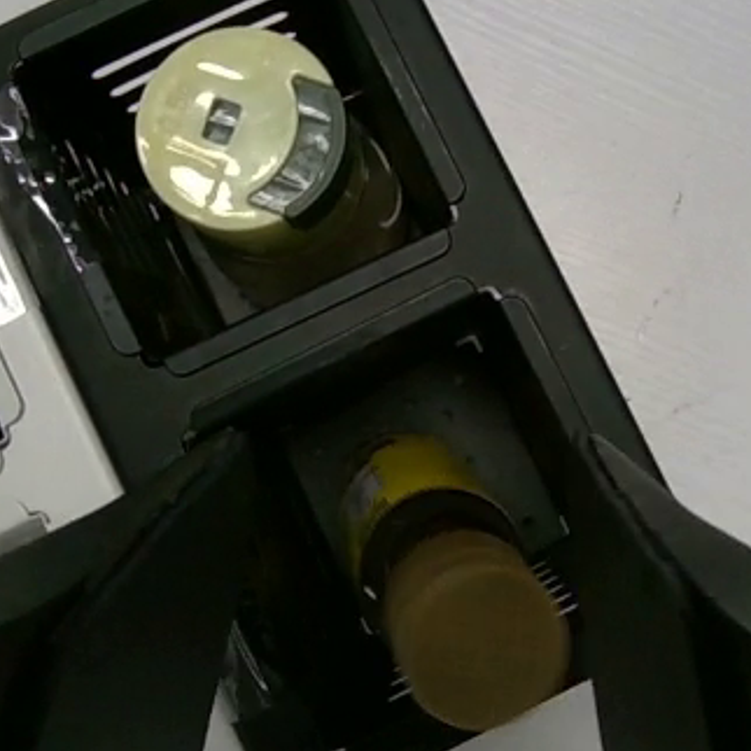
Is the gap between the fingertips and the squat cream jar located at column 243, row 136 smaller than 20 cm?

Yes

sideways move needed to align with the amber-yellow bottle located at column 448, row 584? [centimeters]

I'd say 0.6 cm right.

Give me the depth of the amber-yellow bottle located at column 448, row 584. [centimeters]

Close to 15.0 cm.

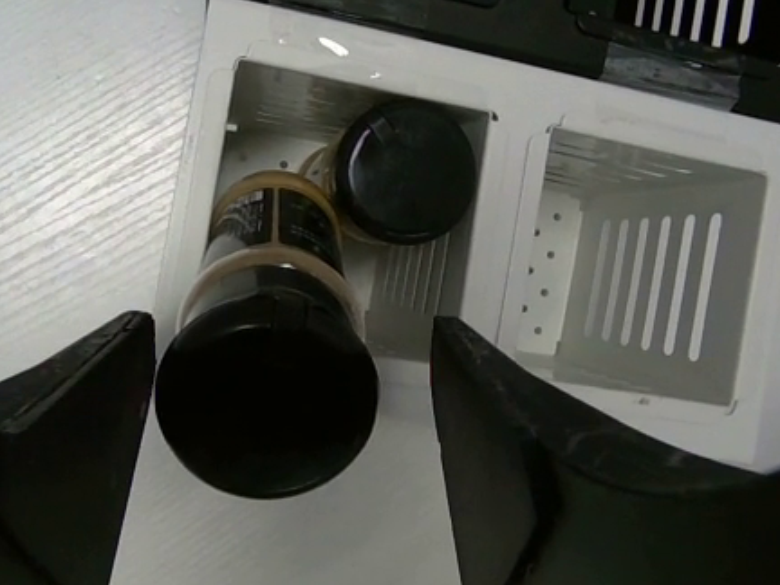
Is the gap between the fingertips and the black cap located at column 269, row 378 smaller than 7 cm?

Yes

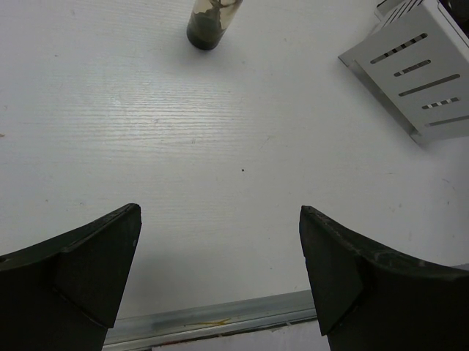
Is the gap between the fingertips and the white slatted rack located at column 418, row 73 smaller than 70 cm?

Yes

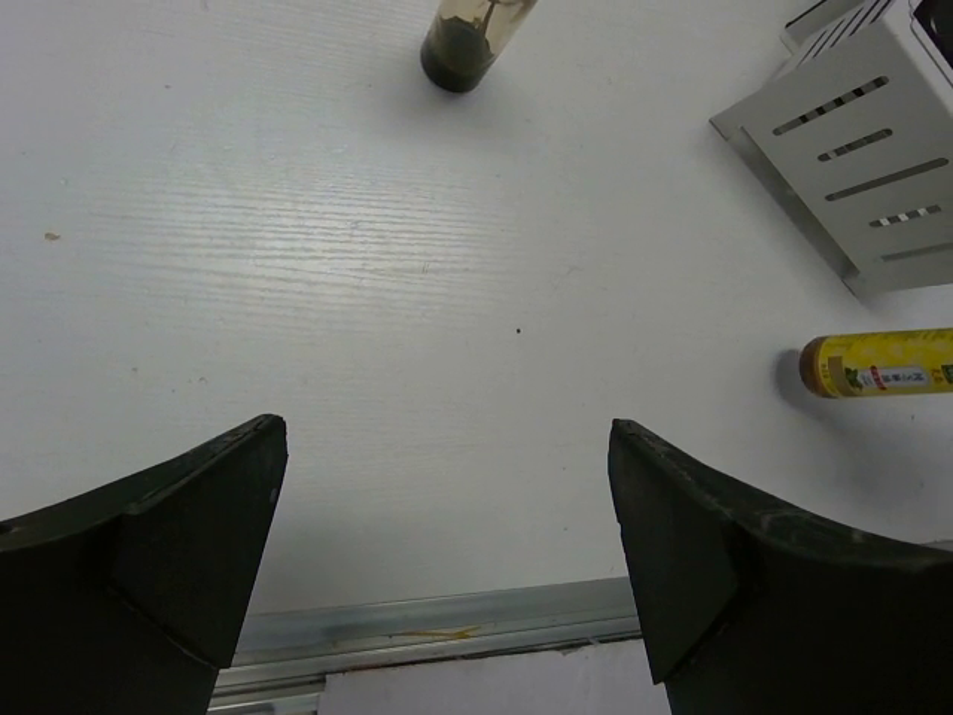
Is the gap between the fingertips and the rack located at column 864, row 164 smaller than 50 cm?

Yes

